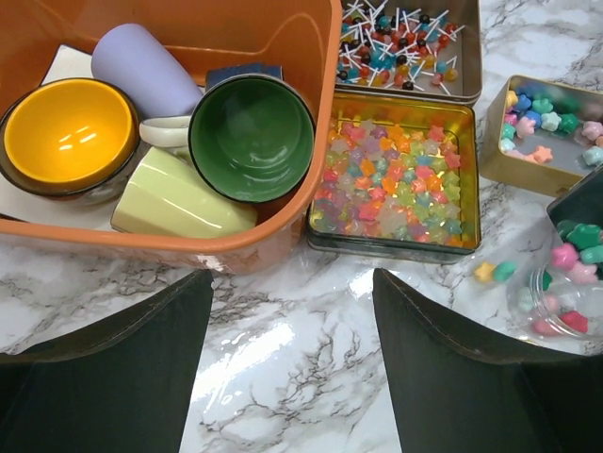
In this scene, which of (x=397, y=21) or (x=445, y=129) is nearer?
(x=445, y=129)

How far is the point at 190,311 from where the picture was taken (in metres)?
0.122

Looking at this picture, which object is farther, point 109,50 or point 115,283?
point 115,283

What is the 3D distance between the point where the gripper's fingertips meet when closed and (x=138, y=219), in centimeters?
19.4

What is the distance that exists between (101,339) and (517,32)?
632 millimetres

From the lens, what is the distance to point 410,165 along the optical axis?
17.09 inches

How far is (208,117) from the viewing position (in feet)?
1.060

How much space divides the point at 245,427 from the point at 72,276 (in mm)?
243

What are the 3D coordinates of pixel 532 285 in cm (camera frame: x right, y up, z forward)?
(24.6, -5.8, 39.2)

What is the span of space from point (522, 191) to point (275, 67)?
12.44 inches

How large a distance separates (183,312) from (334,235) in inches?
10.04

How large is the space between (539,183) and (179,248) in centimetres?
39.4

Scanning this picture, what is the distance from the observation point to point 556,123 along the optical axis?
0.438 metres

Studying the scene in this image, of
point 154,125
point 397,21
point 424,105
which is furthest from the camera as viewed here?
point 397,21

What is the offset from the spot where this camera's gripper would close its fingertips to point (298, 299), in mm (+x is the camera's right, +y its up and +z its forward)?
(0, -53, 239)

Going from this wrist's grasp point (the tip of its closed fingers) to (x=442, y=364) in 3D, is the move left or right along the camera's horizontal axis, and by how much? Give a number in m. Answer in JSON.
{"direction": "right", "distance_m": 0.034}

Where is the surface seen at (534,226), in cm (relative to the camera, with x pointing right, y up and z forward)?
(26.2, 0.6, 41.5)

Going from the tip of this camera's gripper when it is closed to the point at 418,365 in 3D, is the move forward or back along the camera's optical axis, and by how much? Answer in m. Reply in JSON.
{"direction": "back", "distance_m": 0.062}

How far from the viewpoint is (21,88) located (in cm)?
42.2

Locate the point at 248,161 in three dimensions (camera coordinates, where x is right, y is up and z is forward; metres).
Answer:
(-0.059, 0.074, 0.394)

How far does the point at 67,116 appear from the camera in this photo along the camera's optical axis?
0.361 meters

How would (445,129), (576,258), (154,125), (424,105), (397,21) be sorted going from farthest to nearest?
(397,21) > (445,129) > (424,105) > (576,258) > (154,125)

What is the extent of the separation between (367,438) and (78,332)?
1.082ft

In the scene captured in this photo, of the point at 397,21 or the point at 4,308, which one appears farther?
the point at 397,21

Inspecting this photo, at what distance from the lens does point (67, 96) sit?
0.356 meters

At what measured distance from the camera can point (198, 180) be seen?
0.311m

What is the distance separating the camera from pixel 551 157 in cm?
42.6
